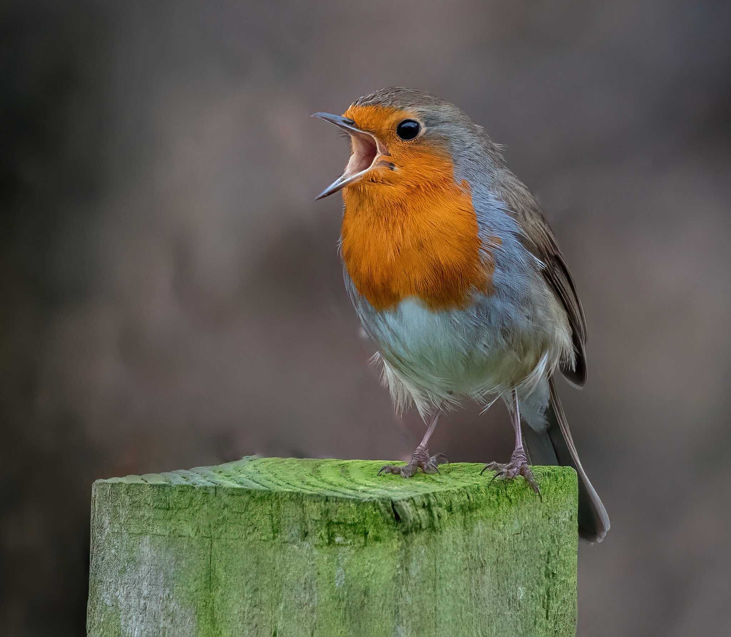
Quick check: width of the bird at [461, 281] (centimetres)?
5.6
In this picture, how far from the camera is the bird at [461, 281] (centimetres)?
30.9
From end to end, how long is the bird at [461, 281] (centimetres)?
13.3
